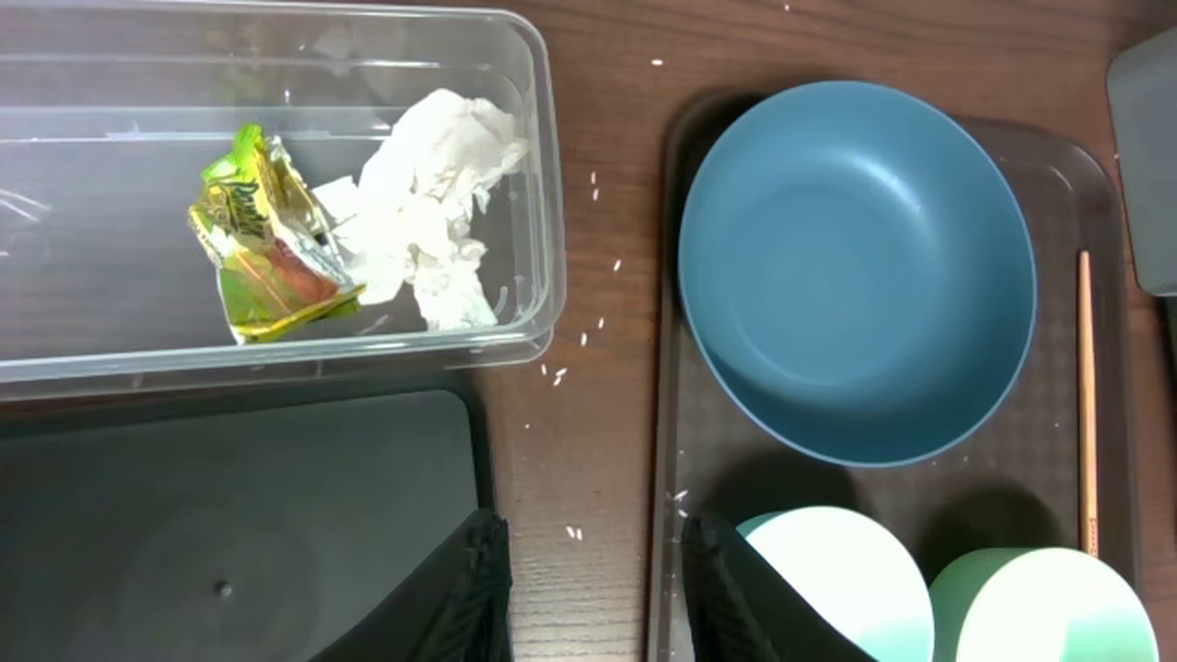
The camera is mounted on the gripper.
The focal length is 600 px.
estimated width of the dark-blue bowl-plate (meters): 0.200
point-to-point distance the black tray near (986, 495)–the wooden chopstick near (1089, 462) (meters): 0.072
